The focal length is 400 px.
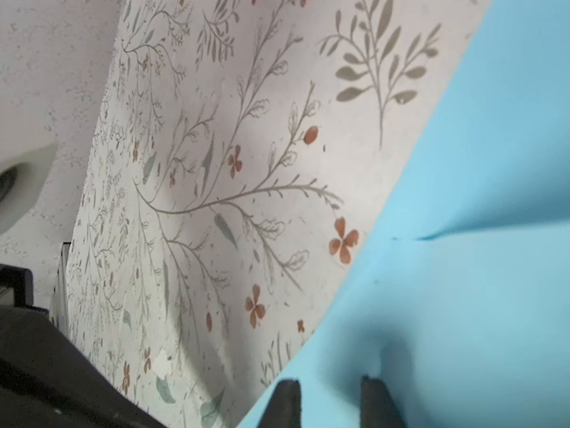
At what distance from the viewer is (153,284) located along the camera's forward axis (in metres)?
0.263

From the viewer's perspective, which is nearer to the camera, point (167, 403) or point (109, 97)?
point (167, 403)

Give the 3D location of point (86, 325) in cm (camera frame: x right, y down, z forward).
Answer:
(-18.9, 9.9, 42.5)

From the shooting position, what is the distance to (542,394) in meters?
0.065

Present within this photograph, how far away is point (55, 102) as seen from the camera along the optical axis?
1.889ft

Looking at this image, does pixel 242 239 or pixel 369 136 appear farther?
pixel 242 239

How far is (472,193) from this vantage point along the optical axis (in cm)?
7.8

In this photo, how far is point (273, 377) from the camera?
0.142 metres

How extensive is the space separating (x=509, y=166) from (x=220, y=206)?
0.460 feet

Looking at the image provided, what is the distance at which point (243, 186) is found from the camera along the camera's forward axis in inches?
6.82

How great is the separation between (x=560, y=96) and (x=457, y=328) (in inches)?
1.81

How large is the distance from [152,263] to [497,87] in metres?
0.239

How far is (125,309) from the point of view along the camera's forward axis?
313mm

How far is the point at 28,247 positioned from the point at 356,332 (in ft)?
2.186

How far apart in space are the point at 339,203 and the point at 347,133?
0.020 metres

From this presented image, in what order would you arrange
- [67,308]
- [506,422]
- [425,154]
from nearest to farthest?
[506,422] → [425,154] → [67,308]

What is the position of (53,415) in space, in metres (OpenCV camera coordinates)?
(-0.068, 0.056, 0.135)

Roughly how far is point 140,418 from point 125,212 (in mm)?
232

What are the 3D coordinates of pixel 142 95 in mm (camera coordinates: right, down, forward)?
(-120, -98, 351)

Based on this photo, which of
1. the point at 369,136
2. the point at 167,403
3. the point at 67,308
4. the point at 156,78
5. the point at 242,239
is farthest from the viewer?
the point at 67,308

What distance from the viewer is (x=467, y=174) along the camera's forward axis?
0.080 metres

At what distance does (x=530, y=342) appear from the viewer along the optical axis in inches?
2.61

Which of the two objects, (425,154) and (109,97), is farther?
(109,97)
